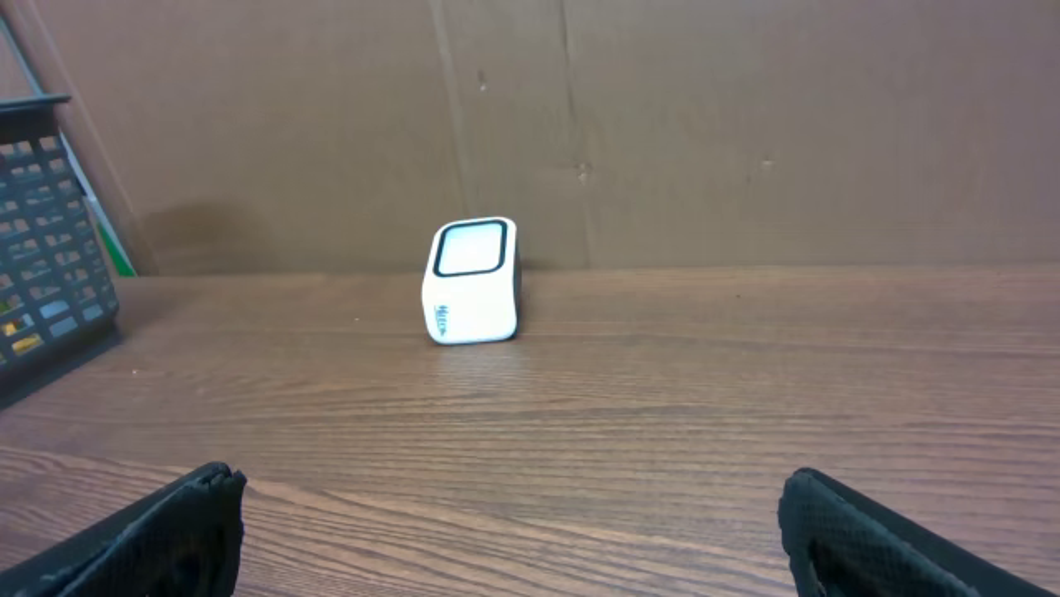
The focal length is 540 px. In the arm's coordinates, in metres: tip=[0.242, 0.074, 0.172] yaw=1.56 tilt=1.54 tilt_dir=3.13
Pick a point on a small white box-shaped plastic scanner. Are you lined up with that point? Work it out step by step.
Small white box-shaped plastic scanner: at (472, 274)
Going straight down, the gripper lands: below the picture
Offset right in the picture ≈ -0.072 m
Offset up in the picture ≈ 0.403 m
Picture right, in the arm's axes = (cos(yaw), sin(yaw)) = (cos(1.56), sin(1.56)) = (0.011, 1.000)
Picture up, in the arm's axes = (-sin(yaw), cos(yaw)) = (-1.000, 0.011)
Move = offset right × picture right + offset up × picture up = -0.072 × (0.011, 1.000) + 0.403 × (-1.000, 0.011) = (-0.404, -0.068) m
Target = tip + move = (0.242, 0.074) + (-0.404, -0.068) = (-0.162, 0.006) m
Distance to move = √((-0.404)² + (-0.068)²) = 0.410 m
Lined up (within 0.02 m)? 0.410 ≥ 0.02, so no
